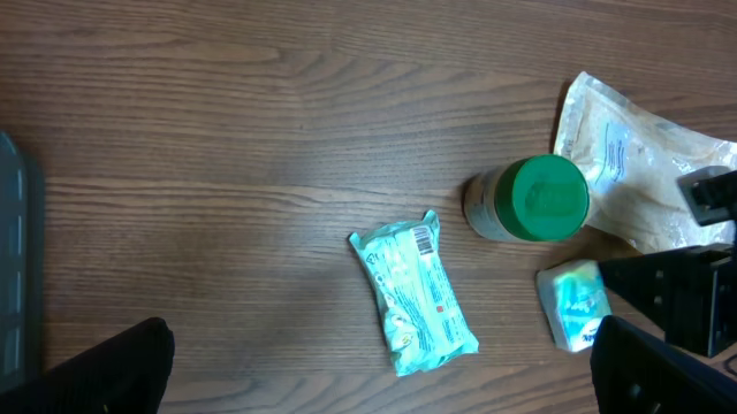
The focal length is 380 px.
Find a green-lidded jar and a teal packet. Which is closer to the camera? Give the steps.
Green-lidded jar: at (525, 201), depth ≈ 27.4 cm
Teal packet: at (428, 335), depth ≈ 30.9 cm
Comparison: 27.4 < 30.9
Closer: green-lidded jar
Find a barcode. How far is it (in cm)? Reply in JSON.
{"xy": [420, 231], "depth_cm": 32.1}
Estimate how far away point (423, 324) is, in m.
0.310
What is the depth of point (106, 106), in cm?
30.1
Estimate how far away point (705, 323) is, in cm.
25.5
